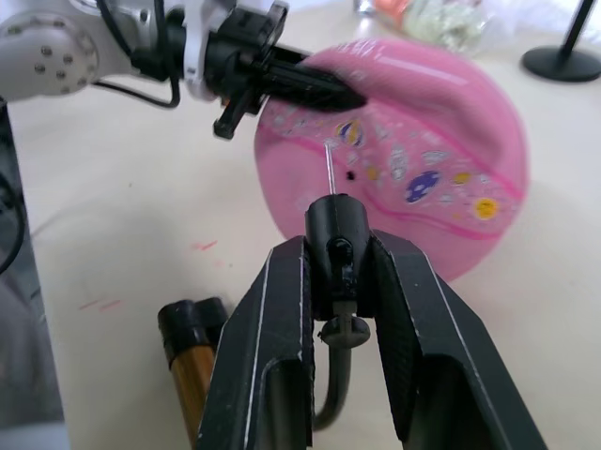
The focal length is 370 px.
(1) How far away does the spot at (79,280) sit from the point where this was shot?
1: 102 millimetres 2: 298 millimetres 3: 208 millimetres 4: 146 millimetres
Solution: 2
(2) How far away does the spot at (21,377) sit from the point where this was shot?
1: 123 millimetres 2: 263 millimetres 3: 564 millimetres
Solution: 3
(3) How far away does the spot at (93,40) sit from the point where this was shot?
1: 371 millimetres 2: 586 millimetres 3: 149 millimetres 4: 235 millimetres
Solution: 4
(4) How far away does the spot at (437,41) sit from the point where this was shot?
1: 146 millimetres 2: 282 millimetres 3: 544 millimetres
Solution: 3
